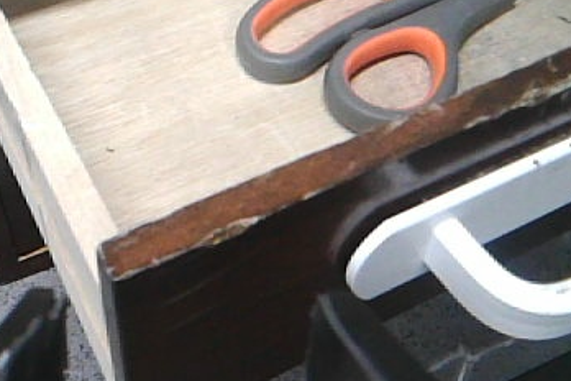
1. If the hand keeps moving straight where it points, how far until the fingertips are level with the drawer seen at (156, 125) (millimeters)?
Approximately 165 mm.
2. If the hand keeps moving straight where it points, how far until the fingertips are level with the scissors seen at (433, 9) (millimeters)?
Approximately 209 mm.
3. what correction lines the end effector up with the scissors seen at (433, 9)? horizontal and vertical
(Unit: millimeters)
I'd say 98 mm right and 1 mm up.
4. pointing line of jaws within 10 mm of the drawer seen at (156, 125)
Nope.
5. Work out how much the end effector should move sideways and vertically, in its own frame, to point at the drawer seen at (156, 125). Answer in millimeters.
It's 8 mm left and 30 mm down in the gripper's frame.
